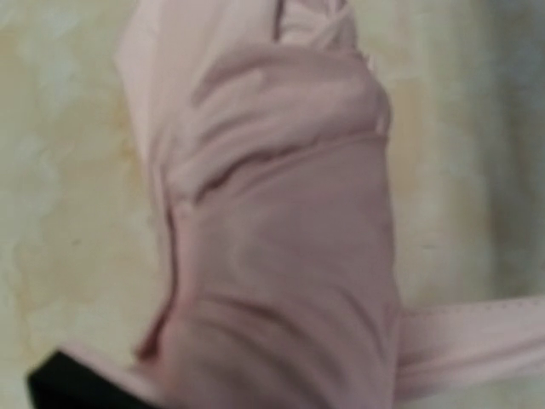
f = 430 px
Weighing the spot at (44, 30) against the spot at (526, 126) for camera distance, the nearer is the spot at (44, 30).
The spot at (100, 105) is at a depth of 13.4 cm.
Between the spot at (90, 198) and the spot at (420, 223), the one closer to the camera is the spot at (90, 198).
